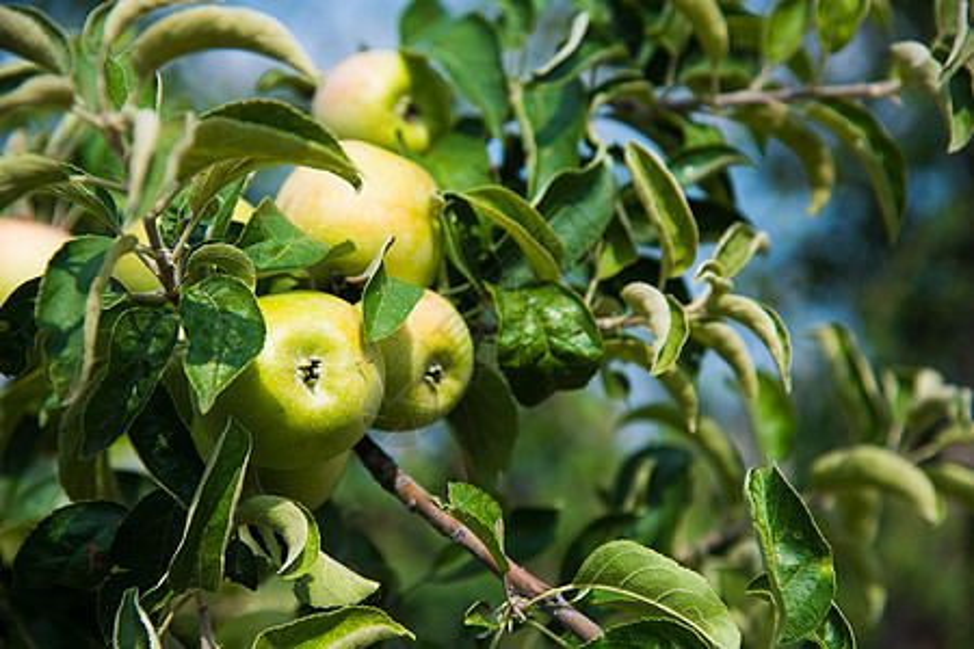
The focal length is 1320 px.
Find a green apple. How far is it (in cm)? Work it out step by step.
Location: (304, 383)
Edge pixels: (260, 466), (345, 301)
Apparent size = √((345 − 260)² + (466 − 301)²) = 186 px
True size ≈ 7.4 cm
Distance from the camera = focal length × true size ÷ apparent size = 1320 × 7.4 ÷ 186 = 52.5 cm
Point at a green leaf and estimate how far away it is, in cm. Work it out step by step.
Location: (262, 141)
Edge pixels: (191, 139), (340, 148)
Apparent size = √((340 − 191)² + (148 − 139)²) = 149 px
True size ≈ 5.2 cm
Distance from the camera = focal length × true size ÷ apparent size = 1320 × 5.2 ÷ 149 = 46.1 cm
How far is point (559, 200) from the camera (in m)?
0.642
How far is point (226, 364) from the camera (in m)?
0.477
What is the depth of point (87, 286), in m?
0.460
